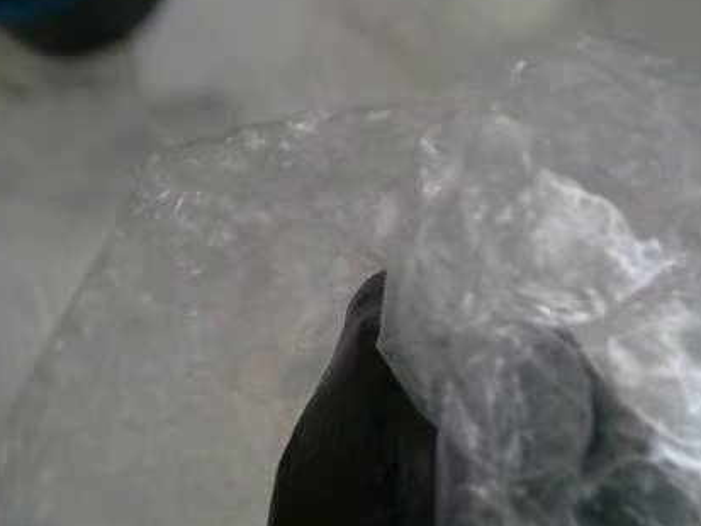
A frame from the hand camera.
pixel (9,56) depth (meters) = 0.81
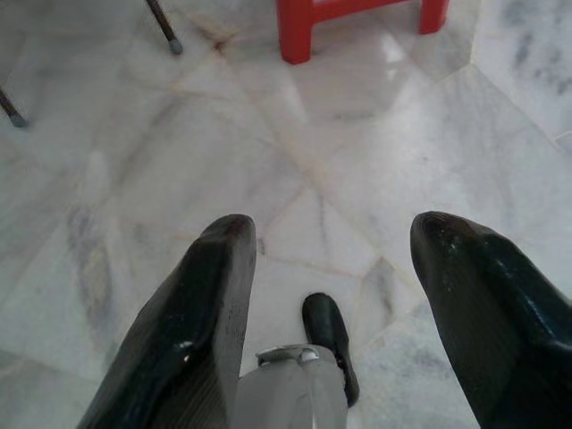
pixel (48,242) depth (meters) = 0.78
